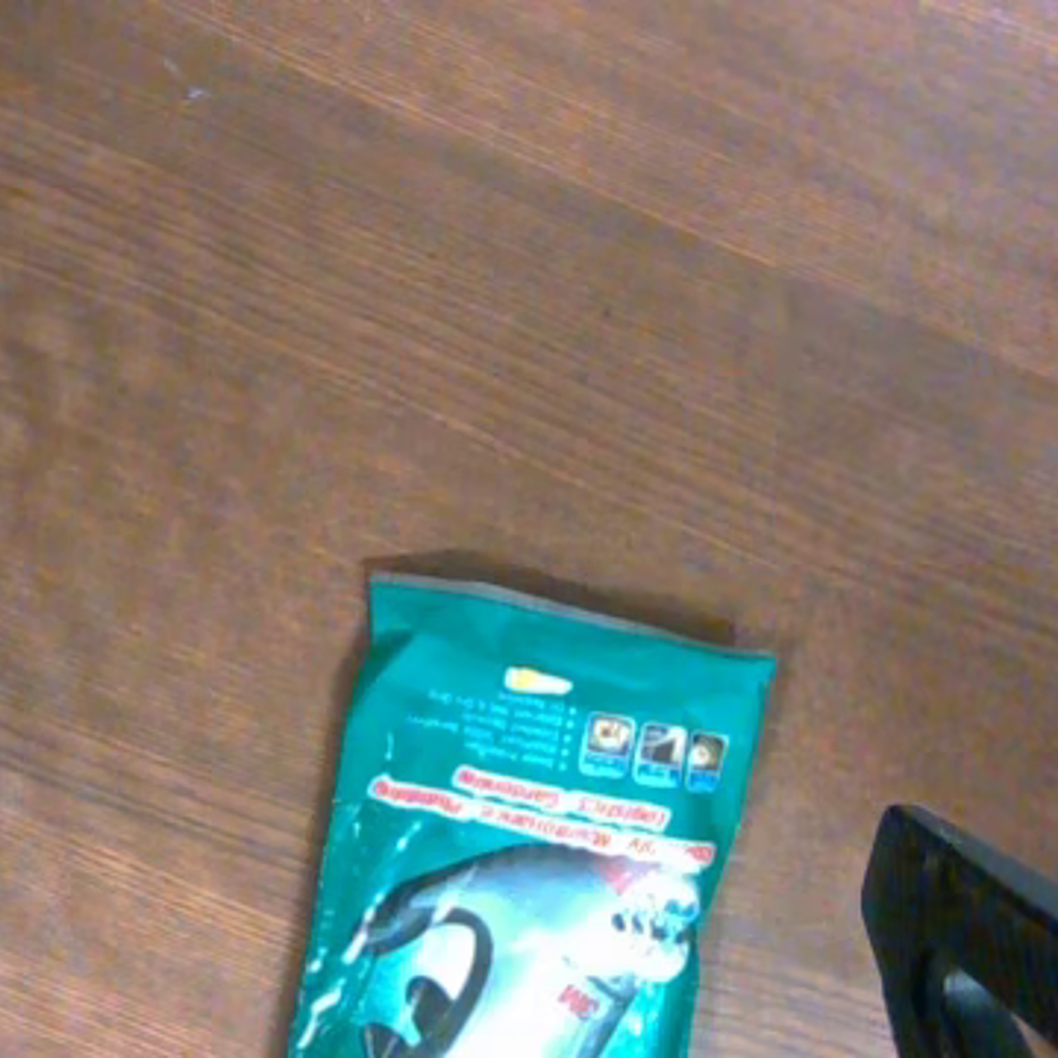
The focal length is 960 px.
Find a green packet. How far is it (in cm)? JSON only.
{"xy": [553, 724], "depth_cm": 31.1}
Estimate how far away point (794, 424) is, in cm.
35.0
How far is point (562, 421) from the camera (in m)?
0.35
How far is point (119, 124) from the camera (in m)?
0.35
